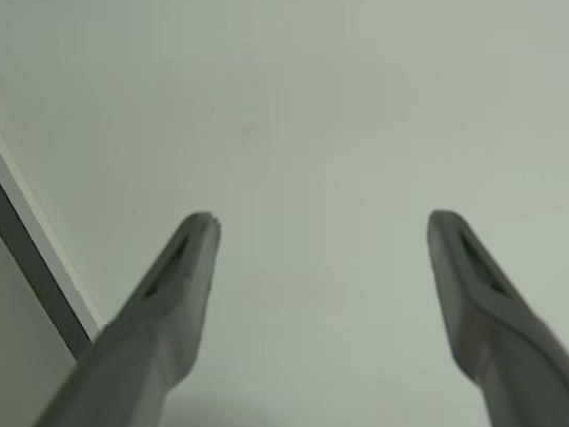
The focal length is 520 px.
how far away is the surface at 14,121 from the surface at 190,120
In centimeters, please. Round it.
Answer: About 22 centimeters
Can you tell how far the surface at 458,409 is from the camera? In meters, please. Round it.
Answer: About 0.77 meters
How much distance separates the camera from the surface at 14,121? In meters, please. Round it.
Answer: About 0.62 meters
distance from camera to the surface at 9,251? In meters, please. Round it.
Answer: About 0.71 meters
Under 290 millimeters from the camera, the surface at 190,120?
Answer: Nope
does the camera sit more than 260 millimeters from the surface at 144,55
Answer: Yep
